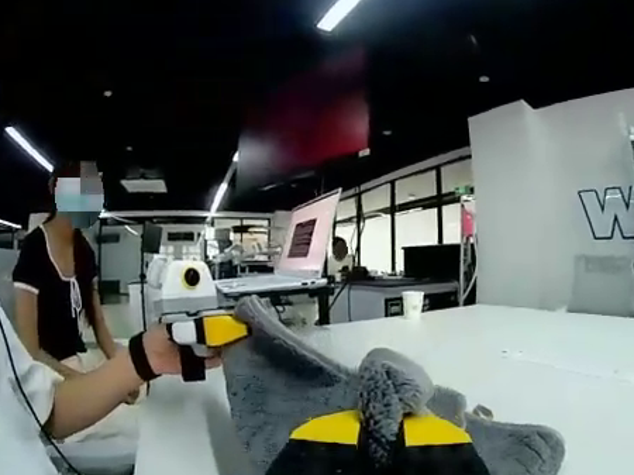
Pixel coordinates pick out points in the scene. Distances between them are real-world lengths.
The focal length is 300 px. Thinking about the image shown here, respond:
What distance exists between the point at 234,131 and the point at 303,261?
3.372m

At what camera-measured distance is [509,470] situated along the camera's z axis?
0.134m

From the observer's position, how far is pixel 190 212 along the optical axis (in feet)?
21.092

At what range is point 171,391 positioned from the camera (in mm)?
347

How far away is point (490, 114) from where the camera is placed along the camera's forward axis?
2.500m

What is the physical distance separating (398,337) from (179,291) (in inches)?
19.53

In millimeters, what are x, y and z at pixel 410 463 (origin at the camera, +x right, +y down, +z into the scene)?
(23, 60, 60)

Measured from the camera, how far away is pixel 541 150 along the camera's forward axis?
2.119 metres

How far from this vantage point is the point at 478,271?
2581 mm

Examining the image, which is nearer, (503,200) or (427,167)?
(503,200)

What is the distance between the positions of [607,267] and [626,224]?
32.44 inches

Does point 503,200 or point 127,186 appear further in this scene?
point 127,186

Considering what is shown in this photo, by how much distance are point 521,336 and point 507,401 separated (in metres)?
0.367

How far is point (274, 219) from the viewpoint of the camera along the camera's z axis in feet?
20.004

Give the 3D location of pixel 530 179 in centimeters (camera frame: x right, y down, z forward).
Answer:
(187.4, -59.5, 214.6)

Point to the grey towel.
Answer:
(385, 389)

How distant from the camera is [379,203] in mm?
5200

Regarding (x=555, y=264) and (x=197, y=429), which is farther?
(x=555, y=264)
